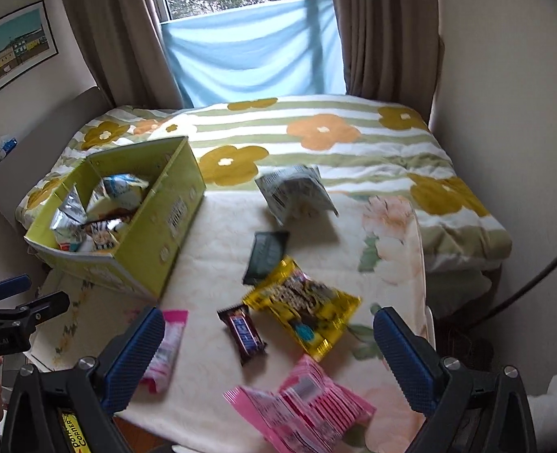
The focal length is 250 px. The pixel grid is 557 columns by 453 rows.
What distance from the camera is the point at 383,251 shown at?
0.329 metres

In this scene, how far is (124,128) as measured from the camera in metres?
1.146

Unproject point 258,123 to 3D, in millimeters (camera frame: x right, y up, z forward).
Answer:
(-82, 435, 996)

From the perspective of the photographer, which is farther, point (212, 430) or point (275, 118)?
point (275, 118)

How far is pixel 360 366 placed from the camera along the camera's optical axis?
23.3 centimetres

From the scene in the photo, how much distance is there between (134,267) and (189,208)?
16.1cm

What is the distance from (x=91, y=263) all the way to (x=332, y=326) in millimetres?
289

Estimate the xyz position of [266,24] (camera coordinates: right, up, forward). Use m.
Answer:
(-0.051, 1.169, 1.092)

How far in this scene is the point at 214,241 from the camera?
0.383 meters

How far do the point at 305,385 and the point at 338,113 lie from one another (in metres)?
1.043

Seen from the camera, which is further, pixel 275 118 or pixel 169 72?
pixel 169 72

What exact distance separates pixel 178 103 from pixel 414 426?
1.843 meters

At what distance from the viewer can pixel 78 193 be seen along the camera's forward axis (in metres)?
0.423

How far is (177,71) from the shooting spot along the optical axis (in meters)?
1.321

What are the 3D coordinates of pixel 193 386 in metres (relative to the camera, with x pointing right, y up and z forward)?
(-0.098, -0.185, 0.235)

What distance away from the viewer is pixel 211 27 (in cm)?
110.0

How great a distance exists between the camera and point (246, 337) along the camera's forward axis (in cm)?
26.1

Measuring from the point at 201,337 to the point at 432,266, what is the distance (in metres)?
0.489

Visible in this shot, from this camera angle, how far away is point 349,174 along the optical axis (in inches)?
28.70

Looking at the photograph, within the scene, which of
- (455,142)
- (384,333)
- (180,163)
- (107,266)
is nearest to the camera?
(384,333)

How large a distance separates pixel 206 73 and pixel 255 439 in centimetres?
172.5

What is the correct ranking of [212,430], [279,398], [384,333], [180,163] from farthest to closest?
[180,163] → [212,430] → [279,398] → [384,333]

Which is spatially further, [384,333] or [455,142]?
[455,142]
